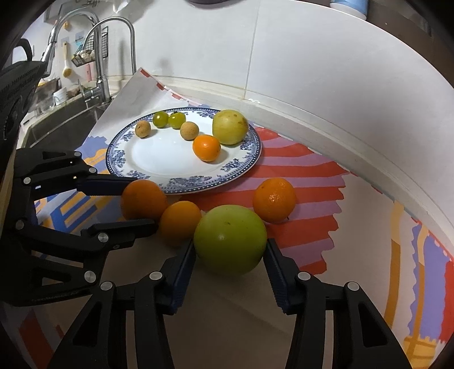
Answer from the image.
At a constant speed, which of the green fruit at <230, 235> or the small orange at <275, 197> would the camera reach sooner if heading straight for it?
the green fruit
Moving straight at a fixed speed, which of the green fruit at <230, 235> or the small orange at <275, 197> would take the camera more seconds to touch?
the small orange
